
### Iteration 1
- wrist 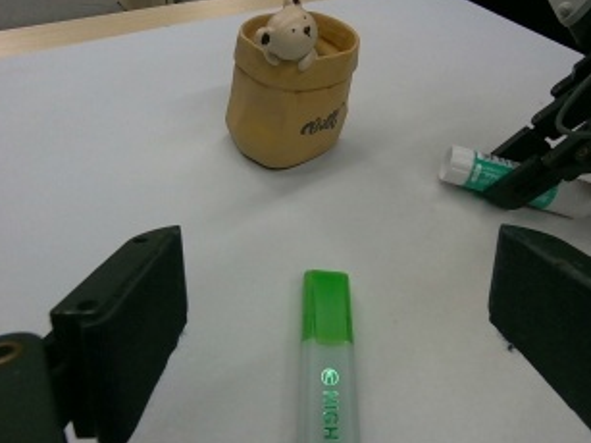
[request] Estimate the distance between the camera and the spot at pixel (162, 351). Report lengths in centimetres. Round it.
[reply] 9
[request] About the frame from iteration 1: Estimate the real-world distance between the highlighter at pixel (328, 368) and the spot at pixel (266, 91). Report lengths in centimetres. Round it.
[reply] 16
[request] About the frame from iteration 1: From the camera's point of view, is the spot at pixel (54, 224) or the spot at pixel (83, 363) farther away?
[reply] spot at pixel (54, 224)

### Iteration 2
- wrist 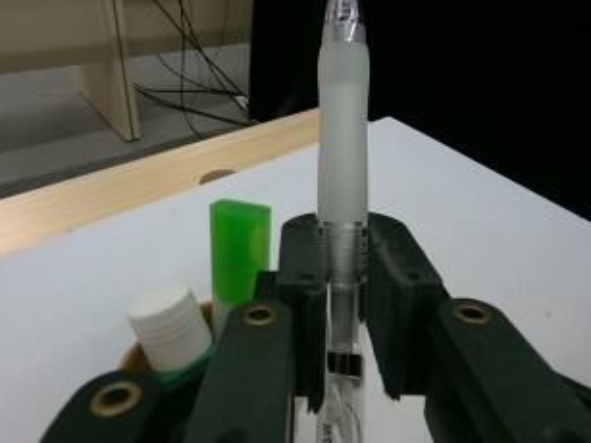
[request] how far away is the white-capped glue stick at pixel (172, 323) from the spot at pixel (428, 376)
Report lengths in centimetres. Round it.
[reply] 11
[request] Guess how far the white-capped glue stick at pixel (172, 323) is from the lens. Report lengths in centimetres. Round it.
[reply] 16
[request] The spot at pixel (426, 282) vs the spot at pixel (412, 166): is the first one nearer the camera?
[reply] yes

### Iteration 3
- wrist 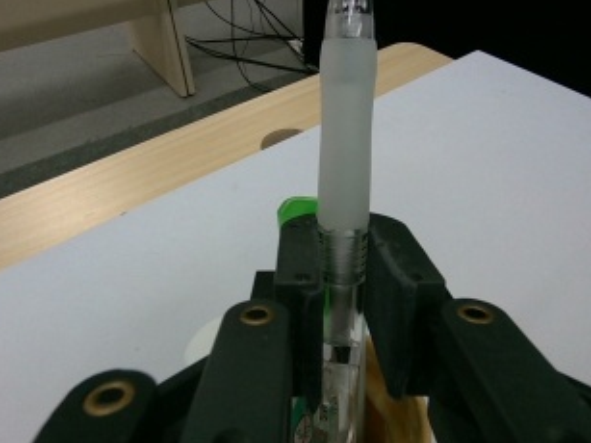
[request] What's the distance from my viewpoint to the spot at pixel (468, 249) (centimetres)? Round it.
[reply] 26
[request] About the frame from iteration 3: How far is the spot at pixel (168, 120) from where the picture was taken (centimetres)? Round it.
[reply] 156
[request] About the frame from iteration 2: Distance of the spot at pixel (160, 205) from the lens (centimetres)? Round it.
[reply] 36
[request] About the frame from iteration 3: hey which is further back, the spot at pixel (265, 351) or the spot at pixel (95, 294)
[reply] spot at pixel (95, 294)
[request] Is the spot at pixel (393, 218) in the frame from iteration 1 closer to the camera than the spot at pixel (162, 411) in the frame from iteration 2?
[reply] no
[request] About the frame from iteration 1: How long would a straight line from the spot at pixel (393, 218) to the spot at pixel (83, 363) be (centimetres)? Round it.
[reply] 22
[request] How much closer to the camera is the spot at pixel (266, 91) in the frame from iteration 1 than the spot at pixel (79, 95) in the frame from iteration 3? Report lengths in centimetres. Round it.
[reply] 144
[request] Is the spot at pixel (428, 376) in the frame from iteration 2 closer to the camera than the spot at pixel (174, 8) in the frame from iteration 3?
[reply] yes
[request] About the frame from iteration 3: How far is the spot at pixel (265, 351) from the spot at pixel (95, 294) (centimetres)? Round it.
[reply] 22
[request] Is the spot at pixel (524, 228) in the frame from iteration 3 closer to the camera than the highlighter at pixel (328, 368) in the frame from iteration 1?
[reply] no
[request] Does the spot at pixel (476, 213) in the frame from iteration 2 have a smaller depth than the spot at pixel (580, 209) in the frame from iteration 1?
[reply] no
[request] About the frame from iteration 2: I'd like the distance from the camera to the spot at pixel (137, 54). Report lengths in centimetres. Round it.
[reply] 151
